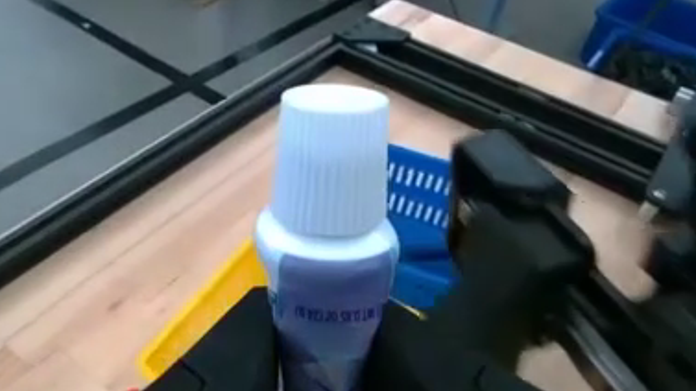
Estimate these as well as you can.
depth offset pixel column 23, row 11 relative to the small white-blue tube at column 325, row 255 = 7 feet.
Euclidean distance the small white-blue tube at column 325, row 255 to pixel column 252, row 279 = 1 foot.
depth at pixel column 264, row 58 = 7 feet.
measured depth of pixel column 113, row 111 = 6 feet.
pixel column 445, row 137 camera range = 2 feet.
distance from camera to pixel column 600, row 61 = 8 feet.
pixel column 414, row 48 distance from viewpoint = 2 feet.
